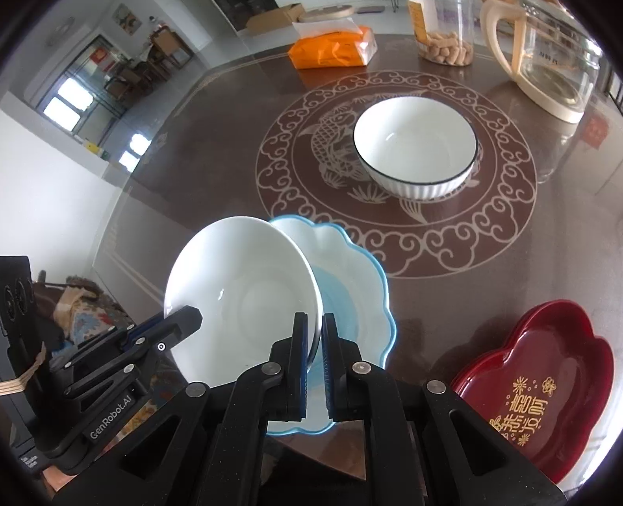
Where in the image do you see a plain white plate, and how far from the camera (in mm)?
(240,296), 167 mm

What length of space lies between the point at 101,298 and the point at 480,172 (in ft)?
4.619

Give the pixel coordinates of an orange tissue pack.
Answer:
(330, 47)

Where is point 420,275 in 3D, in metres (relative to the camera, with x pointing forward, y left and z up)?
(0.199, -0.096, -0.019)

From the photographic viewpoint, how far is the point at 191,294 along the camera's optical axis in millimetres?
154

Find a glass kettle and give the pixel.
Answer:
(547,64)

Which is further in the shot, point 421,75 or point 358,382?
point 421,75

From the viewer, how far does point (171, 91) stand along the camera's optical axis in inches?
93.79

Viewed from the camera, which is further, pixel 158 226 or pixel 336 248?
pixel 158 226

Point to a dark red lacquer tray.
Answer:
[547,370]

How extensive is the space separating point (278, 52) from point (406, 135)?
0.484 m

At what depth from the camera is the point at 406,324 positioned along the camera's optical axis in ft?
0.625

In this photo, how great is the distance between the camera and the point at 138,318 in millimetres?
316

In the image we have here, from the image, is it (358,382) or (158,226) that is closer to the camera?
(358,382)

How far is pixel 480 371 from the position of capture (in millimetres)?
138

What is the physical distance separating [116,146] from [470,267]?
14.513 feet

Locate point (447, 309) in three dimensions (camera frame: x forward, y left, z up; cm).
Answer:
(18.1, -11.7, -4.8)

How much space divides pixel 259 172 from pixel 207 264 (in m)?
0.192

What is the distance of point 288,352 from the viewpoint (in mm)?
94

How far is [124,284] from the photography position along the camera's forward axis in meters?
0.360

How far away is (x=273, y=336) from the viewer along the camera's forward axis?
0.159 m
